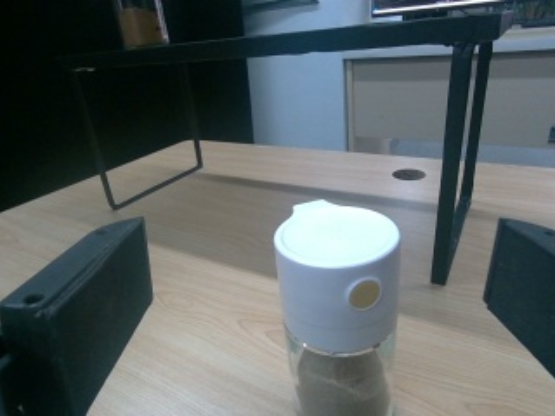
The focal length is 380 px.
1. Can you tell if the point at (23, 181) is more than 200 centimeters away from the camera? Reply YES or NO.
NO
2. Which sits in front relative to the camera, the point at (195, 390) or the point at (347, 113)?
the point at (195, 390)
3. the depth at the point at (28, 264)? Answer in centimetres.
~51.8 centimeters
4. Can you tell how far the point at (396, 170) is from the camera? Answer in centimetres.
~76.4 centimeters
